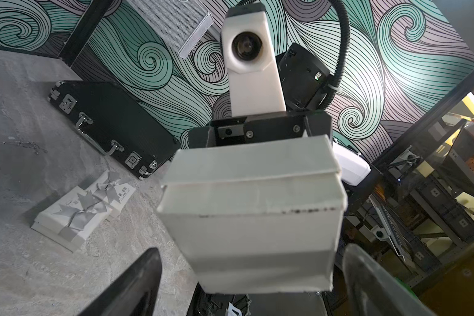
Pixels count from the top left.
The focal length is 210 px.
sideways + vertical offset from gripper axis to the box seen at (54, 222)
It's 29.4 centimeters left and 15.7 centimeters down in the gripper's frame.

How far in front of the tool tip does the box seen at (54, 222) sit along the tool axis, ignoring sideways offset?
15.7 centimeters ahead.

